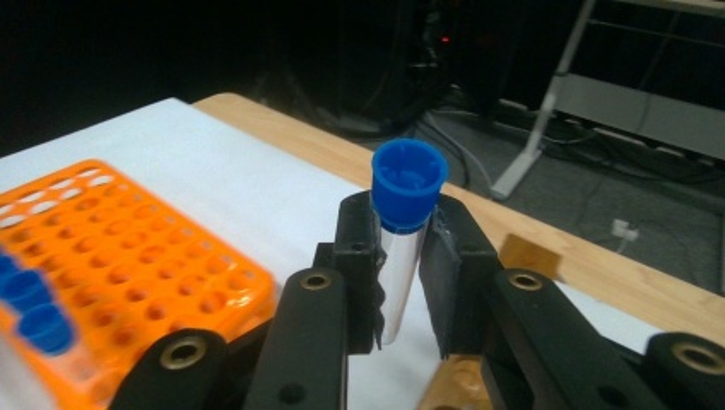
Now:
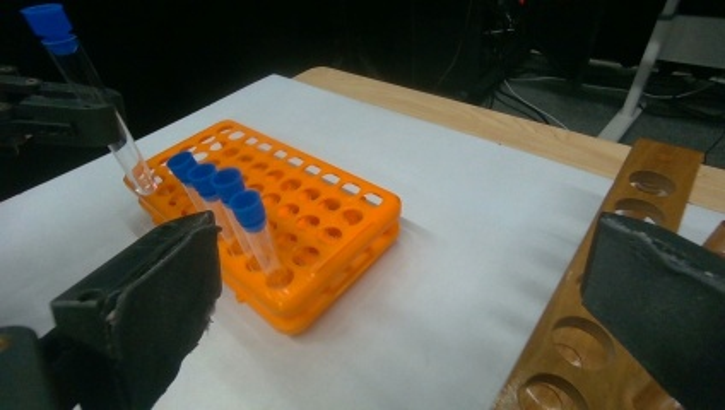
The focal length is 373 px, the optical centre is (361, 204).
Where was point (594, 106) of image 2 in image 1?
[502, 144]
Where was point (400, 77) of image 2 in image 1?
[326, 99]
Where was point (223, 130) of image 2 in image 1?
[84, 172]
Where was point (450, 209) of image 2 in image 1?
hidden
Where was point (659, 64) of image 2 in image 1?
[555, 112]
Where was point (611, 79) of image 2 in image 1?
[518, 119]
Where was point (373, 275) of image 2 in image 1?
hidden
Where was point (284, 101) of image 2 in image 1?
[177, 132]
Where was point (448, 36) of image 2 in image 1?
[374, 65]
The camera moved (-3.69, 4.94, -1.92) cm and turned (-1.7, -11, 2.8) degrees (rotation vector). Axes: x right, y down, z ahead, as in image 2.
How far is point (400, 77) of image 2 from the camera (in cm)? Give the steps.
Same point in image 1: (326, 99)
Lens distortion: small
Without the rotation = (326, 99) rotated by (1.7, 11, -2.8) degrees = (392, 87)
Disparity in y = 87 - 77 = 10 px
Pixels from centre = 87 - 204 = -117 px
Depth = (focal length · move down - pixels from centre · move ahead) / disparity = (373 · 4.94 - (-117) · (-1.92)) / 10 = (1842.62 - 224.64) / 10 = 1617.98 / 10 = 161.8 cm
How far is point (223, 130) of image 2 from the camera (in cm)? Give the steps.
Same point in image 1: (84, 172)
Lens distortion: small
Without the rotation = (84, 172) rotated by (1.7, 11, -2.8) degrees = (181, 175)
Disparity in y = 175 - 130 = 45 px
Pixels from centre = 175 - 204 = -29 px
Depth = (focal length · move down - pixels from centre · move ahead) / disparity = (373 · 4.94 - (-29) · (-1.92)) / 45 = (1842.62 - 55.68) / 45 = 1786.94 / 45 = 39.7 cm
